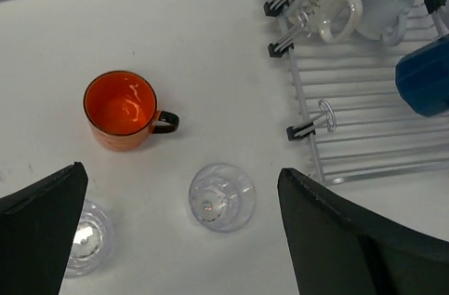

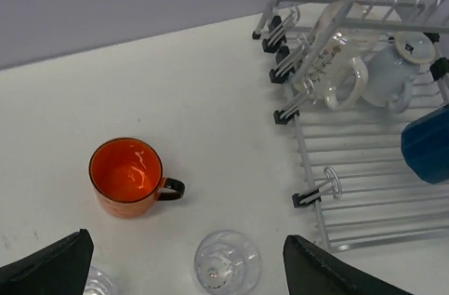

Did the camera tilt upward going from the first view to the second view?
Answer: yes
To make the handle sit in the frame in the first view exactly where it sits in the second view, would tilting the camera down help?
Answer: no
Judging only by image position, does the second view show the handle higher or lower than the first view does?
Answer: lower
